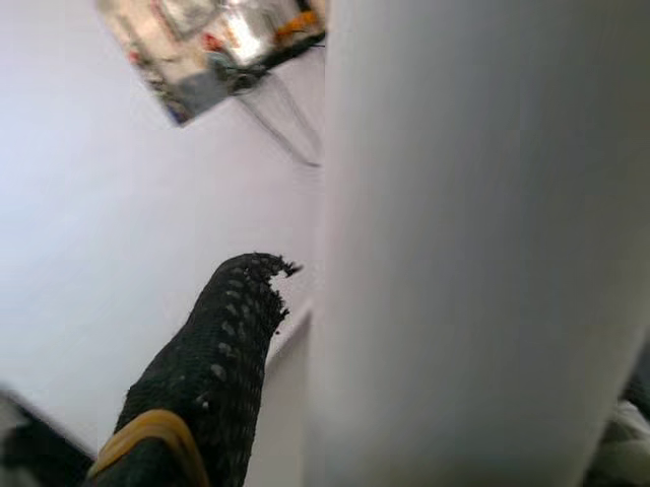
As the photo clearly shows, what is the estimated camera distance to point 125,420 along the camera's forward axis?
0.064 meters

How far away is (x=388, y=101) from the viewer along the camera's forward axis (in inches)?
1.35

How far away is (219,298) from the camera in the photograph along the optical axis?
73 millimetres

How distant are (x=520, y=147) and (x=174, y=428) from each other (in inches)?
2.33

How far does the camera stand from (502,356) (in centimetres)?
3.9

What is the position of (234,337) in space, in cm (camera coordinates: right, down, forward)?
(-1.5, 1.6, 6.9)

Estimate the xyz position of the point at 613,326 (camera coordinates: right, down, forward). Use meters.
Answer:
(0.027, 0.008, 0.039)

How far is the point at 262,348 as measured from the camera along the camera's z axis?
7.4 centimetres

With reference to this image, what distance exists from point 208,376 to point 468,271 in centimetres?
4.5

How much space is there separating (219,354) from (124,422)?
0.018m

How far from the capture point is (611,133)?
0.031 meters

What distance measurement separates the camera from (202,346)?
0.065 metres

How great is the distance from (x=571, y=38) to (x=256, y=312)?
62 millimetres

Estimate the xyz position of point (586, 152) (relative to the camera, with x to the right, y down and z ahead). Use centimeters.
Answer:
(2.0, -0.7, 3.2)

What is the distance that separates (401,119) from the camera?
0.112 feet

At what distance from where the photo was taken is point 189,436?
6.1cm

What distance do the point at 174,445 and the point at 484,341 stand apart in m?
0.048
